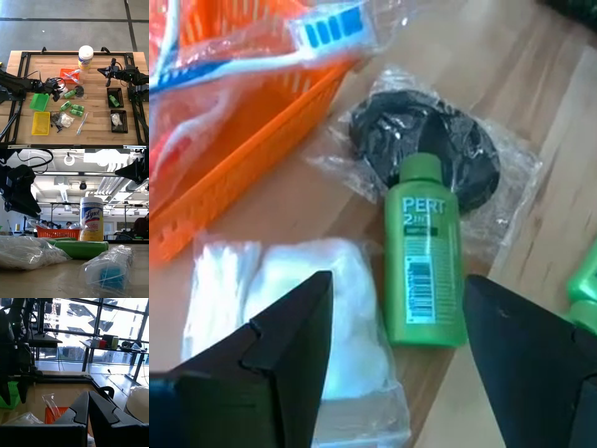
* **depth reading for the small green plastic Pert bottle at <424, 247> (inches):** 7.7
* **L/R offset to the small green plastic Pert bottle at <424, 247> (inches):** right by 0.8
